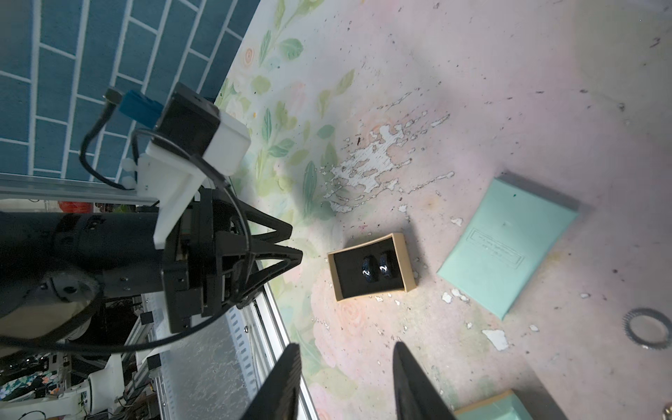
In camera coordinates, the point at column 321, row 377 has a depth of 28 cm.
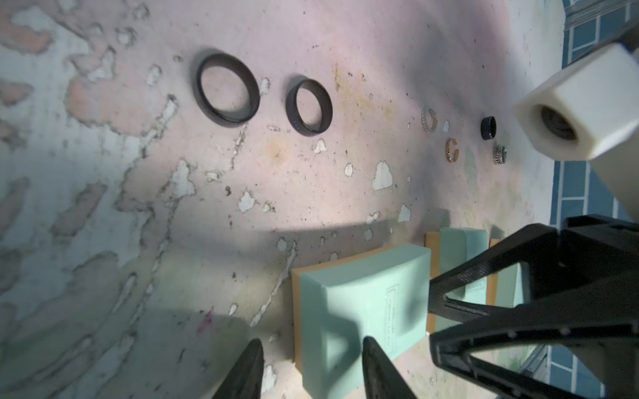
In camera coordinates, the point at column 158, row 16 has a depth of 7 cm.
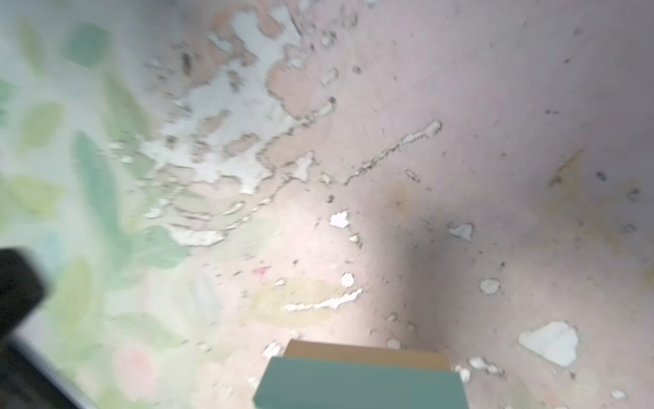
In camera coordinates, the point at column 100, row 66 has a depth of 16 cm.
